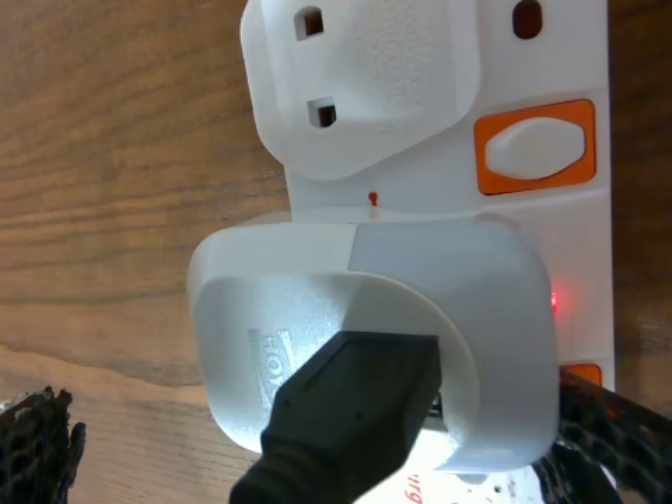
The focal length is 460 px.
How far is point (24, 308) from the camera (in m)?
0.220
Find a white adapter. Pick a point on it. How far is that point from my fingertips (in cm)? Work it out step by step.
Where the fingertips would meet: pixel (274, 416), depth ≈ 9.5 cm
White adapter: pixel (430, 100), depth ≈ 9.0 cm
Ahead = object depth - fingertip depth = 9.0 - 9.5 = -0.5 cm
Right of the fingertips ≈ 3.1 cm
Down from the fingertips ≈ -6.5 cm
Distance = √(ahead² + right² + down²) = √((-0.5)² + 3.1² + (-6.5)²) = 7.2 cm
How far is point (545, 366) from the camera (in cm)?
6.9
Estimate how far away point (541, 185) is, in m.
0.089
